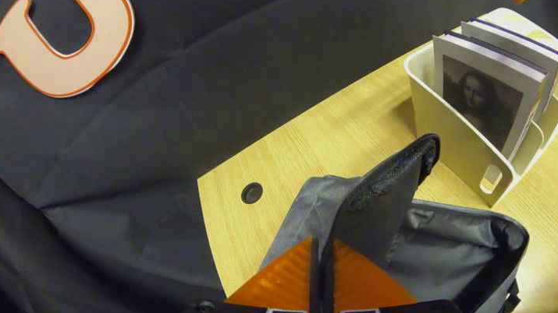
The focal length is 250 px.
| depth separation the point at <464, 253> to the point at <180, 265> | 483 millimetres |
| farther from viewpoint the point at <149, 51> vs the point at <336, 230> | the point at <149, 51> |
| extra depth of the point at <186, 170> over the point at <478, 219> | 391 millimetres |
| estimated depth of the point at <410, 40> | 529 millimetres |
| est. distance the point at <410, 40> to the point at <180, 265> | 1073 millimetres |
